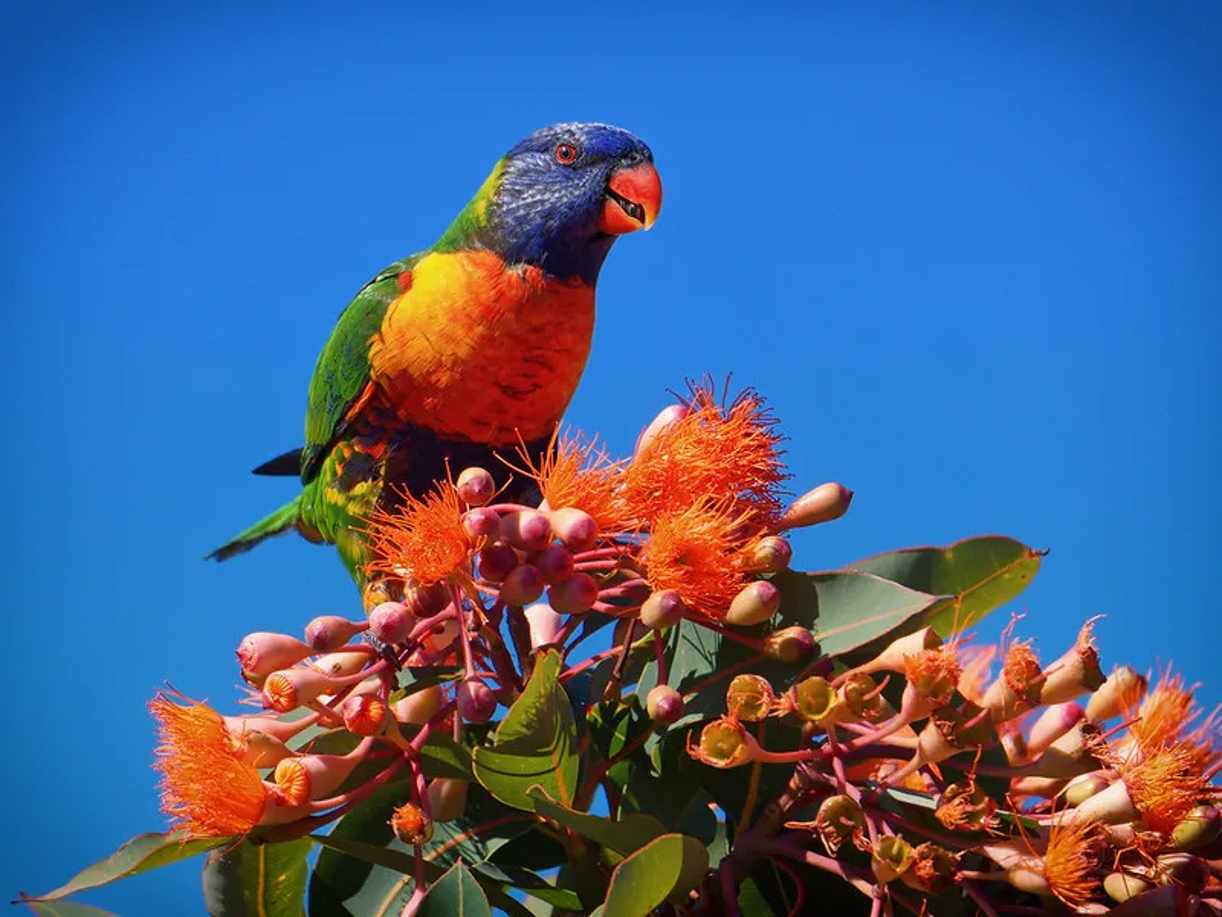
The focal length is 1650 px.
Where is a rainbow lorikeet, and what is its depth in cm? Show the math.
Position in the image: (466, 338)
Opposite edges: (225, 558), (634, 136)
Size in the image = sqrt((634 - 225)^2 + (558 - 136)^2) = 588 px
Physical size ≈ 18.5 cm
Depth = focal length * physical size / size in the image = 1650 * 18.5 / 588 = 51.9 cm
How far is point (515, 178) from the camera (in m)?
0.55
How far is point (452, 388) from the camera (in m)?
0.50
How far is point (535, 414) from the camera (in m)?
0.51
